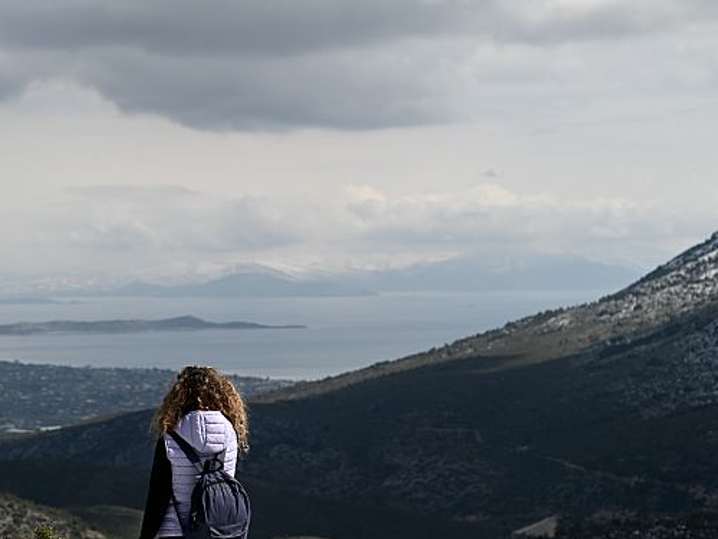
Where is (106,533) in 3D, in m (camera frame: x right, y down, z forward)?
(-16.97, 17.86, 75.37)

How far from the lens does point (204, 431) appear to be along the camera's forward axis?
7.58m

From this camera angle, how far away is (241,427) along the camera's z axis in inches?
310

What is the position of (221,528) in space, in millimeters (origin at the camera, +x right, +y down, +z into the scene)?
(-903, 1704, 7440)

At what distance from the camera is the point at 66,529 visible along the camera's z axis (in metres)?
59.2

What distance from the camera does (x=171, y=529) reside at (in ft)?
24.4

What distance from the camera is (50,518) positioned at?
62.8 meters

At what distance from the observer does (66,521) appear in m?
64.3

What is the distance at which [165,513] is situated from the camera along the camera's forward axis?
744cm

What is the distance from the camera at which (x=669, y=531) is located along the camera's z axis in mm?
54158

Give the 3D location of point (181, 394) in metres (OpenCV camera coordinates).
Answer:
(-1.20, 0.85, 7.64)

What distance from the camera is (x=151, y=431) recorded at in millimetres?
7610
